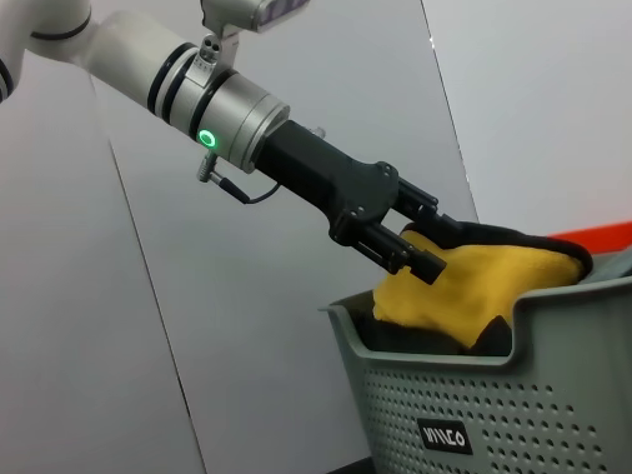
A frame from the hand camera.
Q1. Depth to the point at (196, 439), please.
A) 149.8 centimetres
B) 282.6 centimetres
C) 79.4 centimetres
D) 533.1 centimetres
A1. C) 79.4 centimetres

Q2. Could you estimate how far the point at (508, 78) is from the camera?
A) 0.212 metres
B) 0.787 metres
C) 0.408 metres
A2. B) 0.787 metres

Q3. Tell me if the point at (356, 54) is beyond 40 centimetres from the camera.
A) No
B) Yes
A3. B) Yes

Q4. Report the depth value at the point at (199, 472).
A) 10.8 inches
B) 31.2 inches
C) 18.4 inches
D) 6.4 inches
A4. B) 31.2 inches

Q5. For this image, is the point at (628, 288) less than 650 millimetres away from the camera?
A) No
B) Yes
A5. B) Yes

